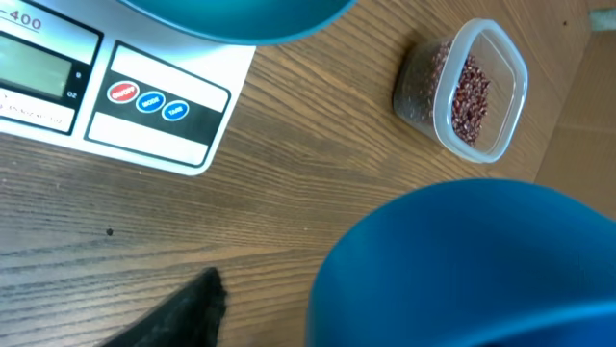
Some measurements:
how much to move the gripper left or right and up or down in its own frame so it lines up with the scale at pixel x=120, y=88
0.102 m left, 0.040 m up.

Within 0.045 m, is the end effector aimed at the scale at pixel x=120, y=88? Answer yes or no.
No.

